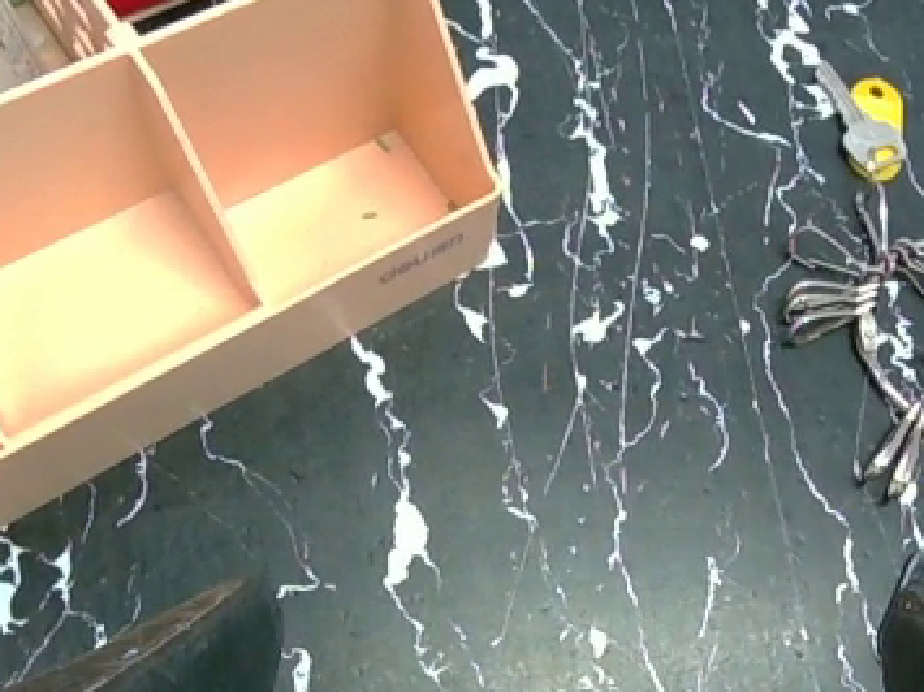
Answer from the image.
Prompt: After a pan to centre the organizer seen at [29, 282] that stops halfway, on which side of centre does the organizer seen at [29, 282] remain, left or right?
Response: Left

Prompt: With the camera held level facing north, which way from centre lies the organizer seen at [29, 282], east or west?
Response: West

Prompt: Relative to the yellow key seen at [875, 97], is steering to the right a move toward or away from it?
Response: Toward

